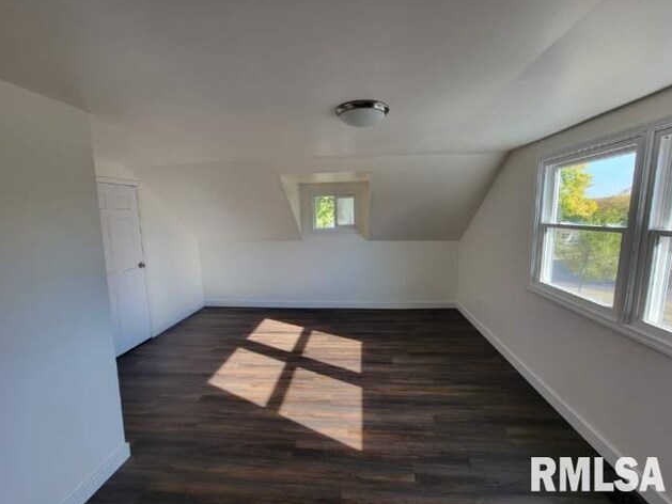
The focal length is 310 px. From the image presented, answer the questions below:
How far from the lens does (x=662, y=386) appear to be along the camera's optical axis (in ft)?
5.05

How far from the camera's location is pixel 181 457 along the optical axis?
198 centimetres

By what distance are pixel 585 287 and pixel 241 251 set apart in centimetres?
416

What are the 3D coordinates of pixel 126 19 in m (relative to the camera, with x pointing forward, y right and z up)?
(0.90, -0.60, 0.66)

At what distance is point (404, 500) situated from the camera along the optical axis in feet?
5.45

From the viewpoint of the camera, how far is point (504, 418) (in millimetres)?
2265

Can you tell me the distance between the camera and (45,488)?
1.50 meters

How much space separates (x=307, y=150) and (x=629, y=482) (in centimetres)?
302

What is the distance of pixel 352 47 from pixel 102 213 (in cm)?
310

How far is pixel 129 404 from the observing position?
8.32 ft

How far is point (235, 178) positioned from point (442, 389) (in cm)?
296

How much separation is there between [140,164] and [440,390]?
3.69 metres

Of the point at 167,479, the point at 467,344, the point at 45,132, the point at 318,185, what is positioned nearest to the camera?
the point at 45,132

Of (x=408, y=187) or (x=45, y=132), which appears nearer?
(x=45, y=132)

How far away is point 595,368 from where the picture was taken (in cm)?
199

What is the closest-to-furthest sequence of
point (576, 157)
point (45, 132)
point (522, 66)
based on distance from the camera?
point (522, 66)
point (45, 132)
point (576, 157)

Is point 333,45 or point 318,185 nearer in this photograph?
point 333,45

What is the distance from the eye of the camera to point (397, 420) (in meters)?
2.27

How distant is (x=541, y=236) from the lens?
261cm

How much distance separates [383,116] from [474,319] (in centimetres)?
324

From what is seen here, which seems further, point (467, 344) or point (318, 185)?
point (318, 185)

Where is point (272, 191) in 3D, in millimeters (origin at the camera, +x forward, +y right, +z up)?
(3699, -741, 712)

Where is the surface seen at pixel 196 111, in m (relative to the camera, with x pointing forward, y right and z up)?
(1.76, -0.78, 0.79)
